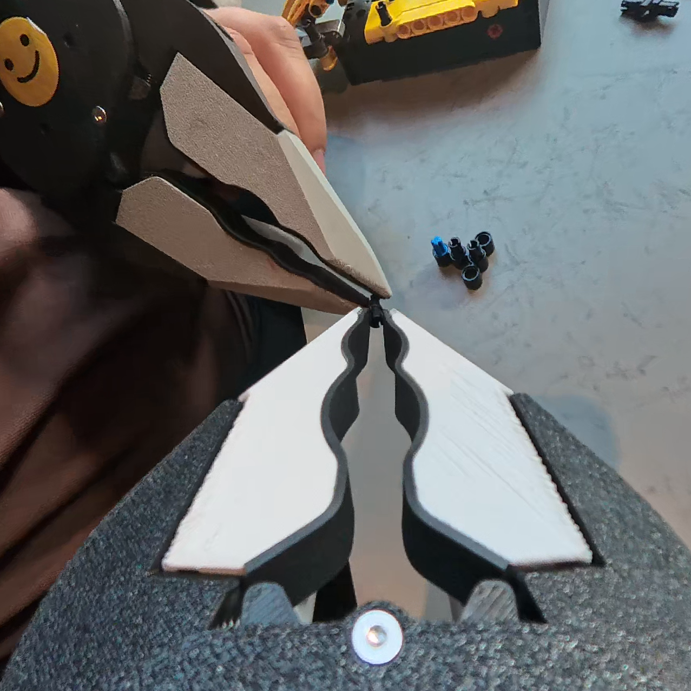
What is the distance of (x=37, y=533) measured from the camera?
0.733 ft

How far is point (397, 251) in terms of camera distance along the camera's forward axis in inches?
8.07

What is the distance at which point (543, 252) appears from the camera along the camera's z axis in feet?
0.562

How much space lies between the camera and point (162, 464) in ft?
0.269

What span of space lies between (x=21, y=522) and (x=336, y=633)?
0.227m

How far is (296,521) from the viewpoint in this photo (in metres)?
0.070

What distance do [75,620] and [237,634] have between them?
0.023 m

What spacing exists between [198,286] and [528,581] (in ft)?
0.982

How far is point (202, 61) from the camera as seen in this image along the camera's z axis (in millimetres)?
145

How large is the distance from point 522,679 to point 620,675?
1.1 cm

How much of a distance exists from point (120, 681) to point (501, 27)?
263mm

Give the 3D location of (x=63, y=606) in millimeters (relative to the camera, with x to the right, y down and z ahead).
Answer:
(-37, 35, 60)

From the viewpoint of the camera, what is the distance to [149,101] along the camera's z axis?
0.159 m

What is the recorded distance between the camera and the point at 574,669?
1.80 inches

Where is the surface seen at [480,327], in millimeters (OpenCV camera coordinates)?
(56, -7, 173)

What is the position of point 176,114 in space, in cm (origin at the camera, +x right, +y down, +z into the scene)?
(-5.5, -7.6, 15.2)

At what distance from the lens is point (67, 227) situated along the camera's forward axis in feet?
0.838
